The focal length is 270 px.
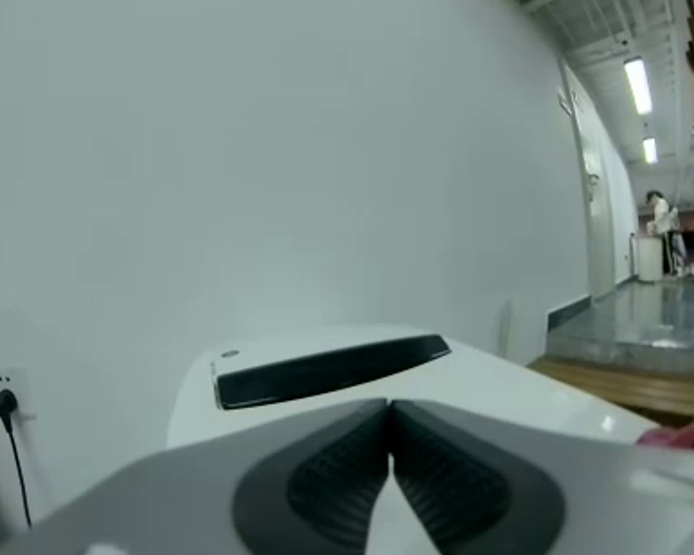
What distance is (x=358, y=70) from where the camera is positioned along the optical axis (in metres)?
0.56

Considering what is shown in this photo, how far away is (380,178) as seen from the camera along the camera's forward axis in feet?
1.94

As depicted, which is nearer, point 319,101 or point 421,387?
point 421,387

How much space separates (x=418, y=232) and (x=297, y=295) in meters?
0.34

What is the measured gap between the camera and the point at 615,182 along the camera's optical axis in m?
2.27

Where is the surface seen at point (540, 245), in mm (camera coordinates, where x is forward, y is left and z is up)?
(1011, -848, 138)

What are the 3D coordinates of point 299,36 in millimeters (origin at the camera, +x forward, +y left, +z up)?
(487, 124, 538)

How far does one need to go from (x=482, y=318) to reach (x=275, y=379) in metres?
0.72

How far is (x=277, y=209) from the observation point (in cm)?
48.4

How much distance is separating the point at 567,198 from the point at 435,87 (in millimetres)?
1167

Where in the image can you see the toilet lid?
(340,370)

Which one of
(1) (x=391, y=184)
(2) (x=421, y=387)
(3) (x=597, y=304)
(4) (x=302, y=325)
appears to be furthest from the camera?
(3) (x=597, y=304)

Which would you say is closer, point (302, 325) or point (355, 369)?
point (355, 369)

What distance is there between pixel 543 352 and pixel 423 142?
1084 millimetres

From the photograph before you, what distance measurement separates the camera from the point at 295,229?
0.50 m

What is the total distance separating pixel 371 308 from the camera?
583 mm

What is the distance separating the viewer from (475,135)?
2.560 ft

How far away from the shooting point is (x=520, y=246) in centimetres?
91.4
